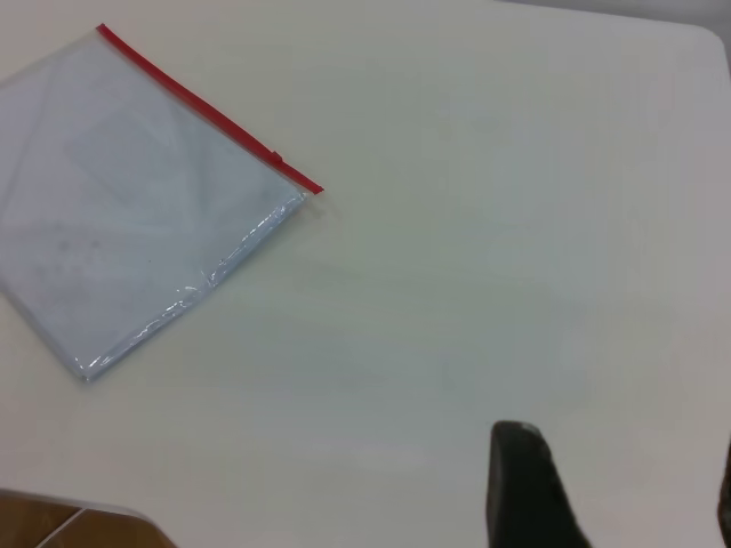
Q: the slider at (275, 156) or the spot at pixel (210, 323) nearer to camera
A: Looks like the spot at pixel (210, 323).
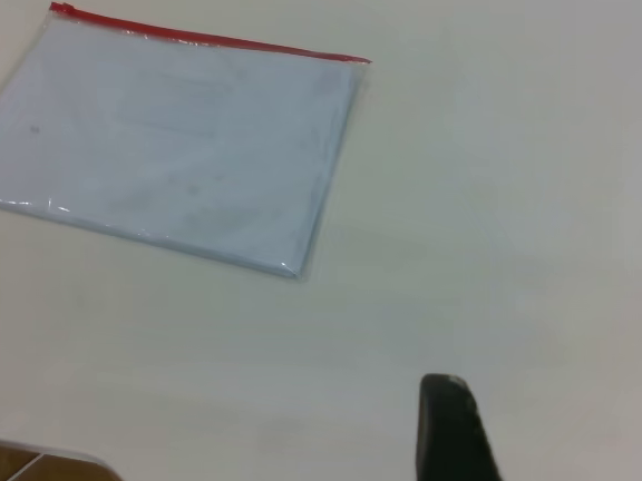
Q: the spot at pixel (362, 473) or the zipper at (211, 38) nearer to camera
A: Looks like the spot at pixel (362, 473).
